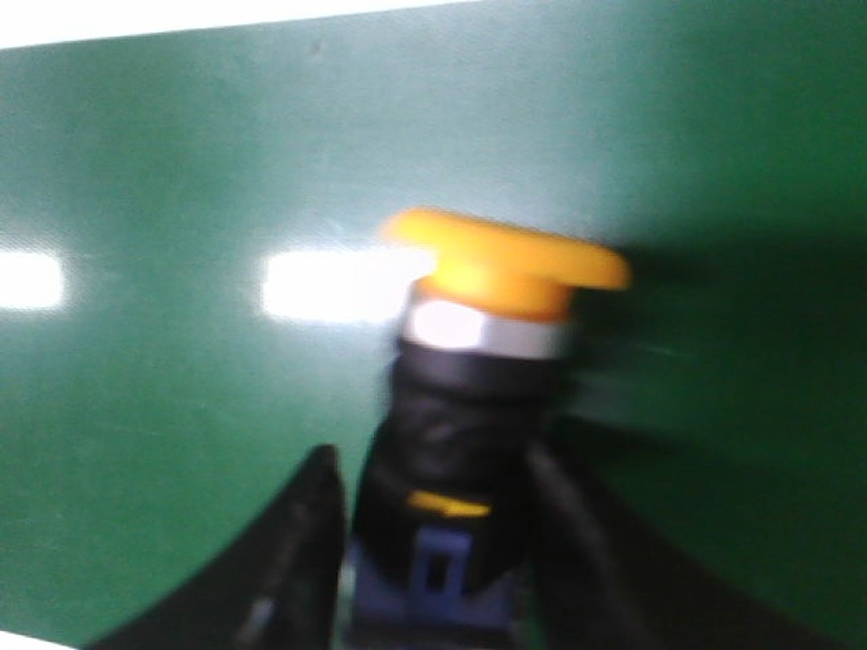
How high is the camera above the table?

roughly 125 mm

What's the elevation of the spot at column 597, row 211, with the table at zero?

roughly 0 mm

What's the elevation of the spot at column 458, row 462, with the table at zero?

roughly 35 mm

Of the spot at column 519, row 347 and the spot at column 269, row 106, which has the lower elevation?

the spot at column 269, row 106

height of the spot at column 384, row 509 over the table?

roughly 37 mm

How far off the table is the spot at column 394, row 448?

roughly 35 mm

